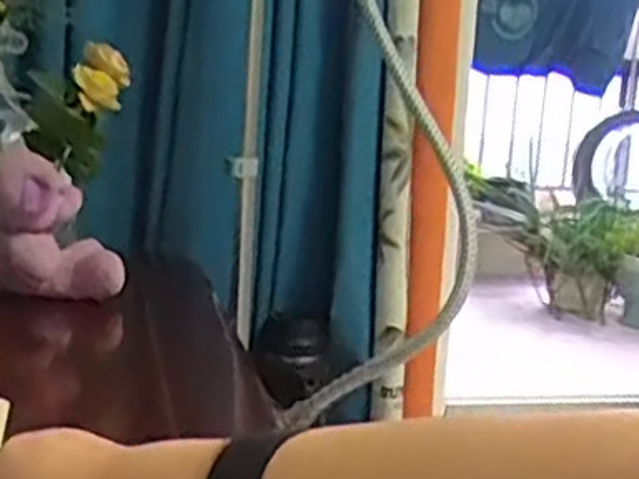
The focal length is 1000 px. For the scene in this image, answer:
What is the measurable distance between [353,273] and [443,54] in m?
0.445

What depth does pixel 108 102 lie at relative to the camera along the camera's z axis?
1284 mm

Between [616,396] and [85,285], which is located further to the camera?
[616,396]

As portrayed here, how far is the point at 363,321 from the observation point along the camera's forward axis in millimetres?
1723

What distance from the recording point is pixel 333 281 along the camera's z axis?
5.594 ft

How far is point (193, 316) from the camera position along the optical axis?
160.8 cm

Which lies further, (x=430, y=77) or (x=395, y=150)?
(x=430, y=77)

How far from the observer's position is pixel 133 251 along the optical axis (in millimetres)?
1592

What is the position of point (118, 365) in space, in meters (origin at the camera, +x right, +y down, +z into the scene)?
(-0.222, 0.139, 1.108)

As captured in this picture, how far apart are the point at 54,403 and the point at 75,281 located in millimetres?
139

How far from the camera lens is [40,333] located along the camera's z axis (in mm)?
1101

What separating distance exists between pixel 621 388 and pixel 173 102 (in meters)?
1.627

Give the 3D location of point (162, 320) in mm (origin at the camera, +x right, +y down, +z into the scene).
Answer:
(-256, 132, 1635)

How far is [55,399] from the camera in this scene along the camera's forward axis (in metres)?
1.105

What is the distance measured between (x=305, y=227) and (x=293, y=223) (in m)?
0.025

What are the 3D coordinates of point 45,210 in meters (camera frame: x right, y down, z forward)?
(-0.301, -0.032, 1.104)

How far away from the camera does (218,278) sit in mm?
1614

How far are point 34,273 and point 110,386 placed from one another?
154 millimetres

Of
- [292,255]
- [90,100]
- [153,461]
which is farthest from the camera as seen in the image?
[292,255]

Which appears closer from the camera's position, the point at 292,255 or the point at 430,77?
the point at 292,255

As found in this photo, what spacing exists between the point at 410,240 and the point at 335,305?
0.167 m

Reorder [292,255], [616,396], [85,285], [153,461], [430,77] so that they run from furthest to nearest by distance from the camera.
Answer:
[616,396] > [430,77] > [292,255] > [85,285] > [153,461]

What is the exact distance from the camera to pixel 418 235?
1.686m
